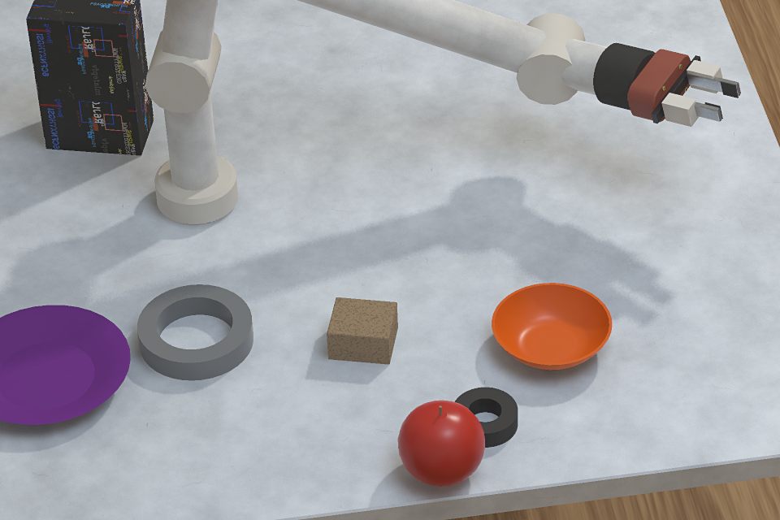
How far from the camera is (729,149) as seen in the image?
285.8 cm

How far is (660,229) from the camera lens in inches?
108.80

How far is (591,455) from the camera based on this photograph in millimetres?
2524

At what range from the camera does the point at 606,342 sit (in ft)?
8.659

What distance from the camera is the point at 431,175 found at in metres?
2.842

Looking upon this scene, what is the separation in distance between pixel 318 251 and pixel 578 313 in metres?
0.286

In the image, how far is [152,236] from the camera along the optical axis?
2781 millimetres

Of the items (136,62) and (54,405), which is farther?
(136,62)

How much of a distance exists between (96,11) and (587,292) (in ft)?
1.955

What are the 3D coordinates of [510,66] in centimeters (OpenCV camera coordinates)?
(12.3, -19.8, 273.0)

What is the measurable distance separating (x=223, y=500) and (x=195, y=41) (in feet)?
1.541

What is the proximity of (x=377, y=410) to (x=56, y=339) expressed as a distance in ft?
1.107

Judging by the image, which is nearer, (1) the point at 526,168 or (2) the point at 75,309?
(2) the point at 75,309

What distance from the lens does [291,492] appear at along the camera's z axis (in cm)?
250.0

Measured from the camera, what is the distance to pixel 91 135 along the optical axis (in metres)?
2.872

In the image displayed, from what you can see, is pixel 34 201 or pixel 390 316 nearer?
pixel 390 316

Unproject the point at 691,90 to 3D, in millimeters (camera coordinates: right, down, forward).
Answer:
(332, -186, 2936)
